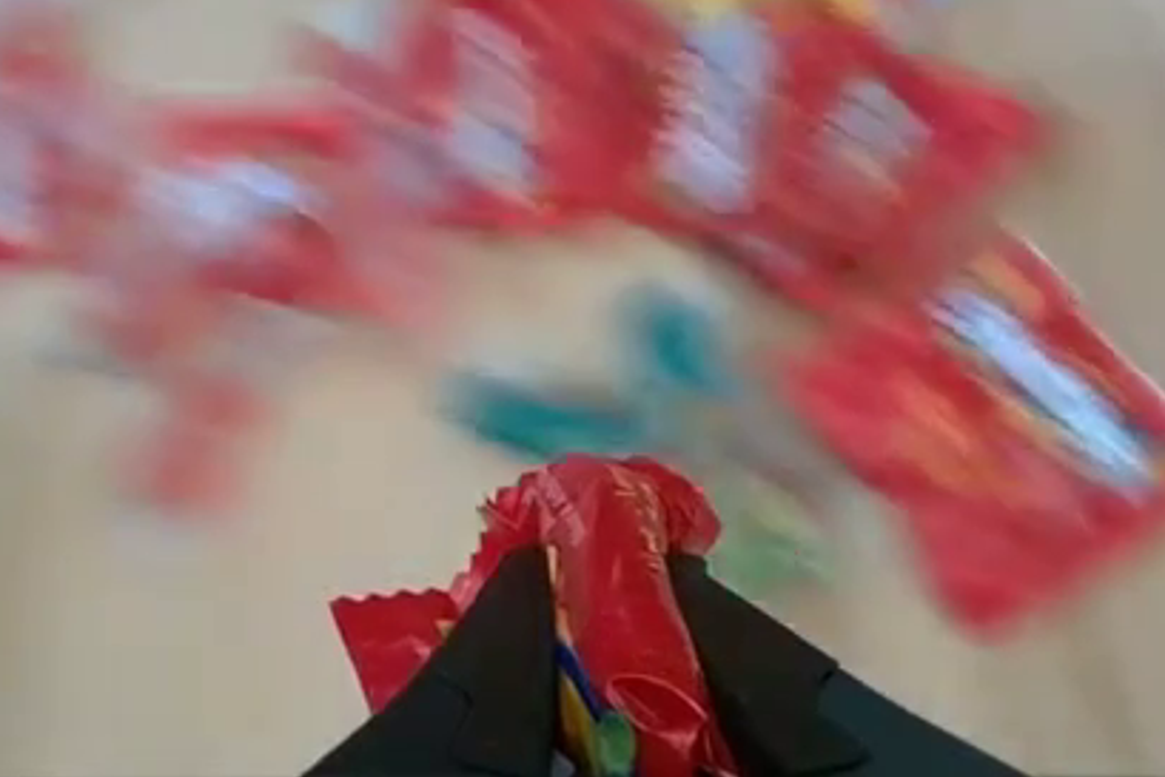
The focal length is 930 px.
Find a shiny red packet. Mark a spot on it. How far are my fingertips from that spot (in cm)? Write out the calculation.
Where the fingertips would meet: at (614, 599), depth: about 11.0 cm
Shiny red packet: at (972, 399), depth: about 22.3 cm
Ahead = object depth - fingertip depth = 22.3 - 11.0 = 11.3 cm
Right of the fingertips: about 9.8 cm
Down from the fingertips: about -2.8 cm
Total distance = sqrt(ahead^2 + right^2 + down^2) = sqrt(11.3^2 + 9.8^2 + (-2.8)^2) = 15.2 cm
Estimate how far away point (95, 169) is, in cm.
32.2
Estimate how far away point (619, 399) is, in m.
0.250
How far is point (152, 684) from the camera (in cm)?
24.5
